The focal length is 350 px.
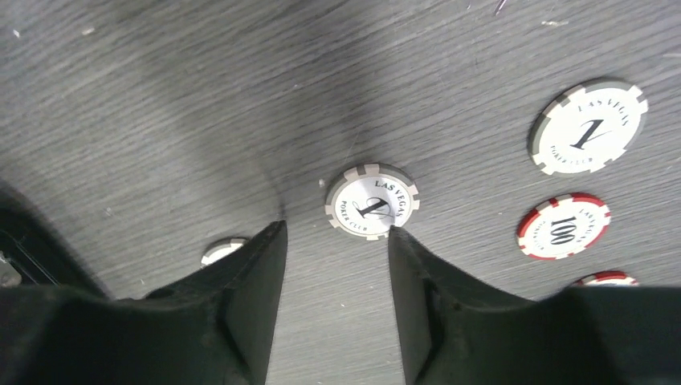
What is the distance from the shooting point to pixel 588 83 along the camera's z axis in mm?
118

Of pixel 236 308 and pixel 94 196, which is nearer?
pixel 236 308

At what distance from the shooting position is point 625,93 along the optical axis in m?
0.119

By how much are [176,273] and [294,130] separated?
10.3 centimetres

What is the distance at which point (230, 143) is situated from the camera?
0.430 feet

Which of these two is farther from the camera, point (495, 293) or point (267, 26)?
point (267, 26)

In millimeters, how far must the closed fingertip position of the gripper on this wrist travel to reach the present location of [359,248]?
23

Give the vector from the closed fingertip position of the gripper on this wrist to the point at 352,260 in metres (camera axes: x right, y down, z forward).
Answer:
(0.008, 0.016, 0.023)

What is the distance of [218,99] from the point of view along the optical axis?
120mm

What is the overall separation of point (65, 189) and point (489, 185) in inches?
6.95

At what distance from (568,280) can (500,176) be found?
0.091 metres

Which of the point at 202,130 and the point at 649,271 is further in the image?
the point at 649,271

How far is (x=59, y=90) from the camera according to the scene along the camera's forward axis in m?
0.117

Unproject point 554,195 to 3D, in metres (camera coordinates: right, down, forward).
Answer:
(0.092, 0.001, 0.150)

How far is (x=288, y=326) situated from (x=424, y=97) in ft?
0.508

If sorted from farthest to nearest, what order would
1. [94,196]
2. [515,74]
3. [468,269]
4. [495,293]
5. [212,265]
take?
[468,269] → [94,196] → [515,74] → [212,265] → [495,293]

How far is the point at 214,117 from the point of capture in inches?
4.89

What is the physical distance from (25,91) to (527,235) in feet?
0.675

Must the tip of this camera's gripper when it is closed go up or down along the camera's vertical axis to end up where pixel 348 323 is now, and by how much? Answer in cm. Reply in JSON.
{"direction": "down", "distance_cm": 6.1}

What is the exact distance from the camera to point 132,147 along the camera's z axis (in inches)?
5.14

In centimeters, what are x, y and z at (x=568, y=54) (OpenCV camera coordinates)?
(7.5, -4.6, 11.3)

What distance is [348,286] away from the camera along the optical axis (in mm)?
185

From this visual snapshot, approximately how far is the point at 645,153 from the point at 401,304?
0.118 metres

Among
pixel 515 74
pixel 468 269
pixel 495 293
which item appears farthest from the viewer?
pixel 468 269

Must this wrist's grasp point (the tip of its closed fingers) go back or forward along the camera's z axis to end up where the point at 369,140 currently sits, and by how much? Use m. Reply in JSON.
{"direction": "back", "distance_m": 0.018}

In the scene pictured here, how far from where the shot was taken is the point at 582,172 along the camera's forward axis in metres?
0.140

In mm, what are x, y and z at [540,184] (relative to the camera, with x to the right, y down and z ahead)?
(84, -4, 146)
